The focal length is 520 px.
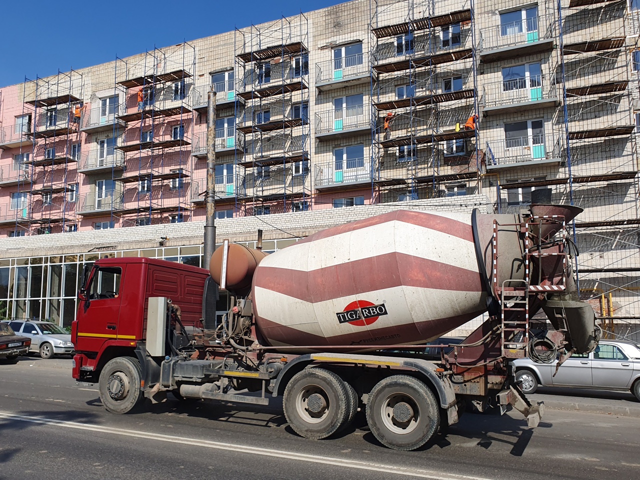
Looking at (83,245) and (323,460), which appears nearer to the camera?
(323,460)

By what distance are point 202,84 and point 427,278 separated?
32.3 meters

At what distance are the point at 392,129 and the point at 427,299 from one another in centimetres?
2386

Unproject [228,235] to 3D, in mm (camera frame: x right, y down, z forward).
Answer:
(-4683, -218, 26703)

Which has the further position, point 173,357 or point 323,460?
point 173,357

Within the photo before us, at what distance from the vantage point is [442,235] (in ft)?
24.5

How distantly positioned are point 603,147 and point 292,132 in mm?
17404

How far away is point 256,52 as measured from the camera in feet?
107

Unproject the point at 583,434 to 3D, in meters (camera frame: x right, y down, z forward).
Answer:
(4.25, 3.13, 8.39)

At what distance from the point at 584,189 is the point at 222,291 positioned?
68.7ft

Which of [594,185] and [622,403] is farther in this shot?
[594,185]

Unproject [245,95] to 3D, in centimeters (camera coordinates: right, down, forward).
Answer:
(-477, -927, 3344)

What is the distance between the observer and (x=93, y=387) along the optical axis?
42.8 feet

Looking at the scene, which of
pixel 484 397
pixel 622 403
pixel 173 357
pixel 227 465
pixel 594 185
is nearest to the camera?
pixel 227 465

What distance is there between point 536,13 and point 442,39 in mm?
4885

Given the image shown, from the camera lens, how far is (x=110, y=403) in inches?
361

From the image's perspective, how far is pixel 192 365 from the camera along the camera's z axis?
891 cm

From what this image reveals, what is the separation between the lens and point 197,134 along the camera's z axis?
35906 millimetres

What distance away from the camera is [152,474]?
5.75 m

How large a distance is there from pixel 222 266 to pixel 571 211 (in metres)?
5.67

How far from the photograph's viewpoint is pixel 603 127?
2517cm

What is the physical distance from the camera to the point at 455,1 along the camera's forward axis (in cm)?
2877

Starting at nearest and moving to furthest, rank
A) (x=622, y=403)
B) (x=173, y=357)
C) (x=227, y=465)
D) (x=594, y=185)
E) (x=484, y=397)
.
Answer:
(x=227, y=465) < (x=484, y=397) < (x=173, y=357) < (x=622, y=403) < (x=594, y=185)
